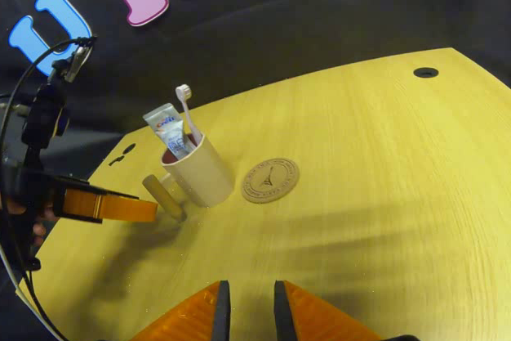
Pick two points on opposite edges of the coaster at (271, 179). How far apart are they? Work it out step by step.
Real span ≈ 9.0 cm
Edge pixels: (241, 191), (298, 169)
Span in the image = √((298 - 241)² + (191 - 169)²) = 61 px
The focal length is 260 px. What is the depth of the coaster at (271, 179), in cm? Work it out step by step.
Distance from the camera = focal length × real span / span in the image = 260 × 9.0 / 61 = 38.4 cm
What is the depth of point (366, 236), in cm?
23.7
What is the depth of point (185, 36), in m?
0.546
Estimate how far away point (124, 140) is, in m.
0.893
